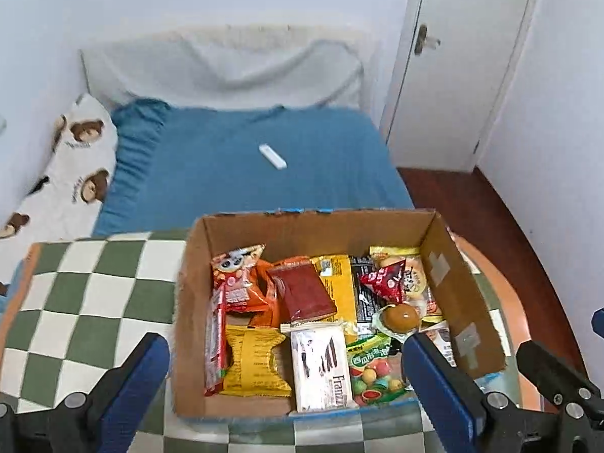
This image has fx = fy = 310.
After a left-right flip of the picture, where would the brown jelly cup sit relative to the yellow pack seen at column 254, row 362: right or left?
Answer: Left.
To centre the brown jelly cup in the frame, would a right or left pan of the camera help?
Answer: Right.
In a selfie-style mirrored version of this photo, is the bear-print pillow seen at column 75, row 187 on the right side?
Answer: Yes.
